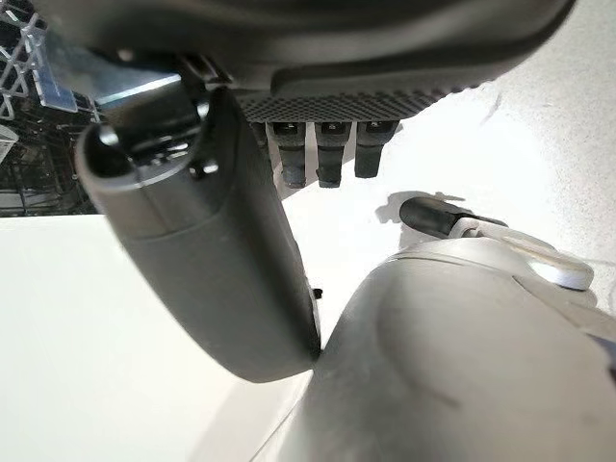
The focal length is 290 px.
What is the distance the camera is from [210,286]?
6.3 centimetres

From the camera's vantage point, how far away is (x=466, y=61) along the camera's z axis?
62 millimetres

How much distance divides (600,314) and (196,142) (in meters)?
0.233

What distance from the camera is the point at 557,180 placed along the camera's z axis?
0.531 m

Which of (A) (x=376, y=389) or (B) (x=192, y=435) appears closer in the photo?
(A) (x=376, y=389)

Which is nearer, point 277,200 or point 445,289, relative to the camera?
point 277,200

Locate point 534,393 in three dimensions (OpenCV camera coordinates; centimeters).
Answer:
(6.6, 4.3, 8.4)

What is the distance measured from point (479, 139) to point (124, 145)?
65.5 cm

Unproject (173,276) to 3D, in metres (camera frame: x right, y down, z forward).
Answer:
(-0.028, 0.007, 0.060)

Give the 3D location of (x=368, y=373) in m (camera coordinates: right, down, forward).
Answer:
(0.019, 0.041, 0.090)

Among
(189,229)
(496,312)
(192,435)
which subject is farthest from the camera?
(192,435)

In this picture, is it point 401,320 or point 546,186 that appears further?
point 546,186

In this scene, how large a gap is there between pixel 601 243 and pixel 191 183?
72.7cm

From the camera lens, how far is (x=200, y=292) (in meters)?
0.063

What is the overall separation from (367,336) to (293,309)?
0.042 meters

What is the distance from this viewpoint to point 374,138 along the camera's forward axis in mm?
143

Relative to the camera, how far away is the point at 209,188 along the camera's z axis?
0.051 m

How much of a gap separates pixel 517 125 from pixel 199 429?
0.742 m

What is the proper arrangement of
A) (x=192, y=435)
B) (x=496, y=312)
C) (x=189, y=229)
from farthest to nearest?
(x=192, y=435), (x=496, y=312), (x=189, y=229)

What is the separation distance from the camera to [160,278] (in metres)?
0.061

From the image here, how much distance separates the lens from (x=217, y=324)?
69 mm

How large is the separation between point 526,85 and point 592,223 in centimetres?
27.8

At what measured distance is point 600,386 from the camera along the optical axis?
0.091 m
